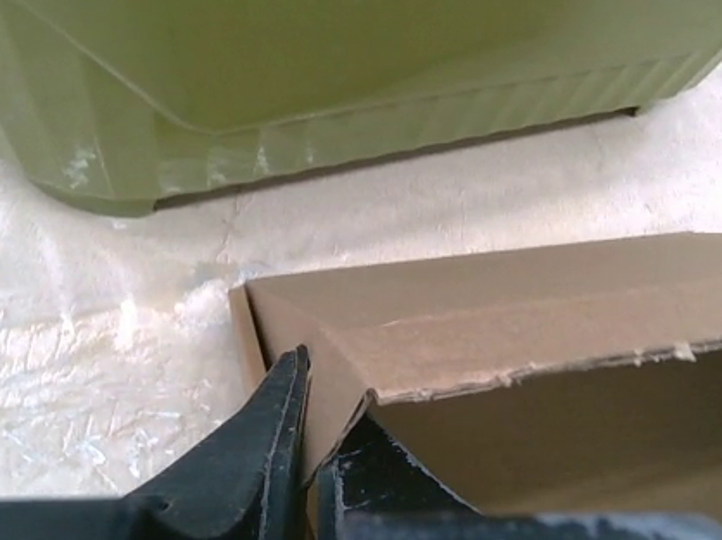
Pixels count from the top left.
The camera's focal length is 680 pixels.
**Please check if the fingers are aligned to the box at (313, 2) within 2 cm. Return JSON.**
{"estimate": false}

**depth from camera for the box at (313, 2)
Report lengths in centimetres. No need to be exact. Return JSON.**
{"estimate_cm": 17}

